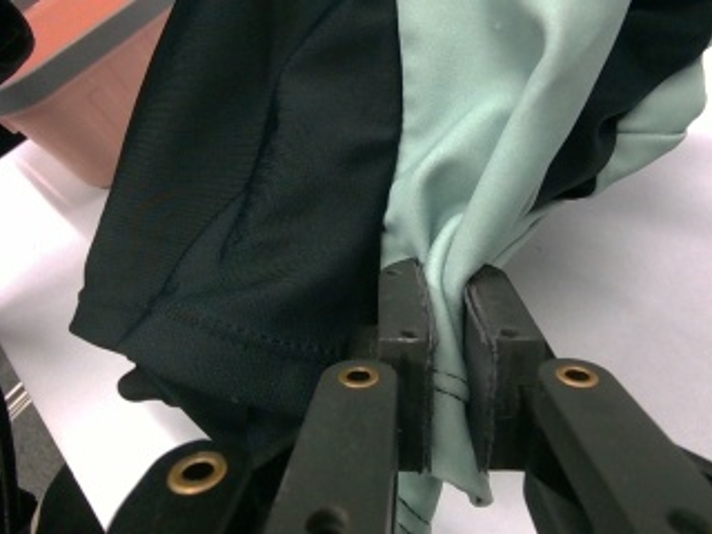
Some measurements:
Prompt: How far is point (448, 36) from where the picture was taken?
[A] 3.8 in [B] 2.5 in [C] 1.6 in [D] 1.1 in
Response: A

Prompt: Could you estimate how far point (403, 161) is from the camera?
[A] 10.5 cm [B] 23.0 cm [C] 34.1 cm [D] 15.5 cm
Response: A

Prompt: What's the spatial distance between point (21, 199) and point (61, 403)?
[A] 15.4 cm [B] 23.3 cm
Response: B

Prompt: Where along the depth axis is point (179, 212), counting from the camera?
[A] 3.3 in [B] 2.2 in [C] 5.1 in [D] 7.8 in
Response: C

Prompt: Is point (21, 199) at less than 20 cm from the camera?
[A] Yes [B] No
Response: B

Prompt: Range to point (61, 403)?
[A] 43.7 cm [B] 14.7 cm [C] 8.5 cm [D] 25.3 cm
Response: D

